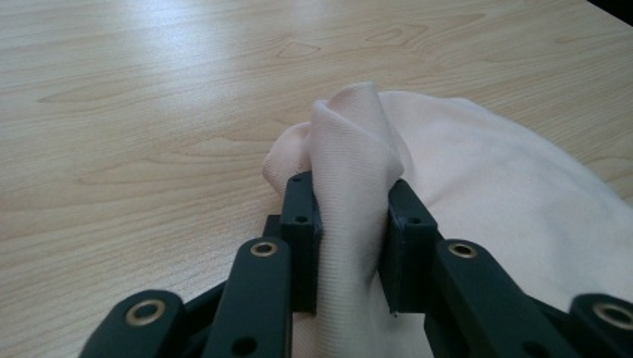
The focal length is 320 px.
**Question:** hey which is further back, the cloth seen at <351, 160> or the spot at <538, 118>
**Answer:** spot at <538, 118>

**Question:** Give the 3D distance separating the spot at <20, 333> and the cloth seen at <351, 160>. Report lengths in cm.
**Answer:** 11.7

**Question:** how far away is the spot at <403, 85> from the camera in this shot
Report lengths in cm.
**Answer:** 20.4

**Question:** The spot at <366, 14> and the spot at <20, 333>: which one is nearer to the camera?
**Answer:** spot at <20, 333>

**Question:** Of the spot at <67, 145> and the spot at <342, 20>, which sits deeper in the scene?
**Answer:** spot at <342, 20>

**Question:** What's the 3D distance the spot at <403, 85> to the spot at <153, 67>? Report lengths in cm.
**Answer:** 14.9

